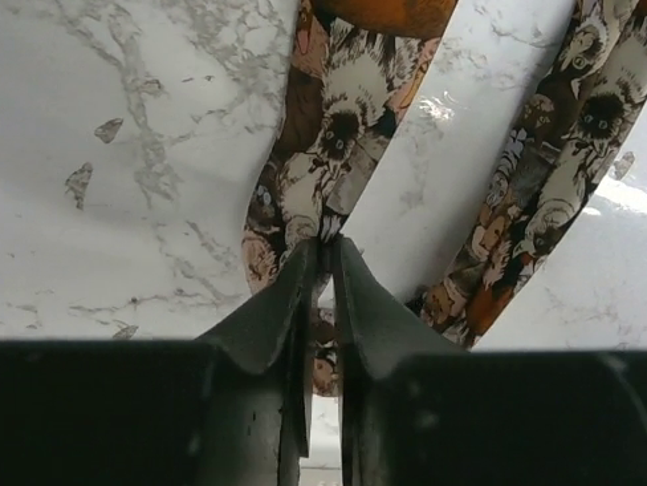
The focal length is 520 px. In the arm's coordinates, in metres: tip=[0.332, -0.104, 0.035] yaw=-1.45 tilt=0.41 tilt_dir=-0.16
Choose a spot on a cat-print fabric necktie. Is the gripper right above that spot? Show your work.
Cat-print fabric necktie: pixel (570, 128)
Going straight down, the gripper lands at: (323, 244)
Error right in the picture ≈ 0.078 m
Error up in the picture ≈ 0.027 m
Picture right, in the arm's axes = (cos(yaw), sin(yaw)) = (cos(-1.45), sin(-1.45)) = (0.121, -0.993)
Picture up, in the arm's axes = (-sin(yaw), cos(yaw)) = (0.993, 0.121)
Move = error right * picture right + error up * picture up = 0.078 * (0.121, -0.993) + 0.027 * (0.993, 0.121) = (0.036, -0.074) m
Goal = tip + move = (0.332, -0.104) + (0.036, -0.074) = (0.368, -0.178) m
Distance to move = sqrt(0.036^2 + (-0.074)^2) = 0.082 m
Lined up (within 0.02 m)? 0.082 >= 0.02, so no
